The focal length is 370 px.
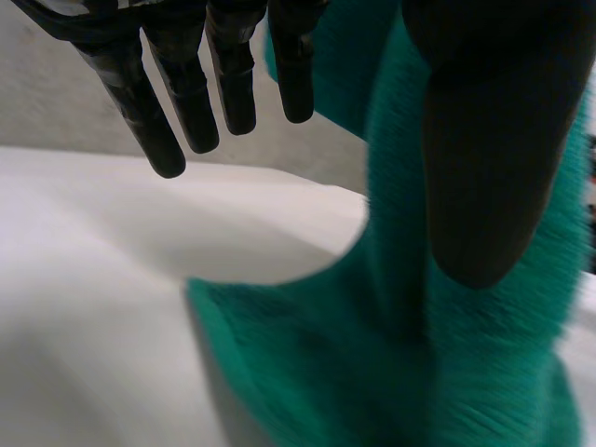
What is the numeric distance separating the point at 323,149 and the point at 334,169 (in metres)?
0.113

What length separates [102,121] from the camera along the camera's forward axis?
22.78 inches

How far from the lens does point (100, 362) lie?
156 millimetres

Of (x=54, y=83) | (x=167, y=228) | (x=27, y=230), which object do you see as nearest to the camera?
(x=27, y=230)

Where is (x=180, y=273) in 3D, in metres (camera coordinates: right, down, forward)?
(-0.079, 0.031, 0.243)

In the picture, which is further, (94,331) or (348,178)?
(348,178)

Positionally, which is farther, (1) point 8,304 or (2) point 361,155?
(2) point 361,155

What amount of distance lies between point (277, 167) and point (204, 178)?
0.395 meters

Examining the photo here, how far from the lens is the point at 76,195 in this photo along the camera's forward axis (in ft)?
1.140

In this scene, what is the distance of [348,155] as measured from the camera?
122.4 centimetres

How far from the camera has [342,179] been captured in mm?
1248

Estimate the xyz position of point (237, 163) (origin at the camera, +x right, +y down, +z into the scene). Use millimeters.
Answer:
(-142, -145, 840)

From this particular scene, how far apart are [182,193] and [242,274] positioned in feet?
0.753

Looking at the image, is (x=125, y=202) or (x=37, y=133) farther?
(x=37, y=133)

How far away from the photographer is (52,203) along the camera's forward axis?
1.016ft

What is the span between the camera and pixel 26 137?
507 mm

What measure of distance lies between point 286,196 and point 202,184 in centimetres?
13.2

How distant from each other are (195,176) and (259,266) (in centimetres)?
34.4

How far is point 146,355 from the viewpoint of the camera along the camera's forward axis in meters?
0.167

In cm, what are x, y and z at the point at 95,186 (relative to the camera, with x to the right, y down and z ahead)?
(-21.8, -4.3, 39.0)

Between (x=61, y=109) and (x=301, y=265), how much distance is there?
18.04 inches

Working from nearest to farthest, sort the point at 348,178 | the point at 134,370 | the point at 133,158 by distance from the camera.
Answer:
1. the point at 134,370
2. the point at 133,158
3. the point at 348,178

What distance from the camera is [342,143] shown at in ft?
3.834
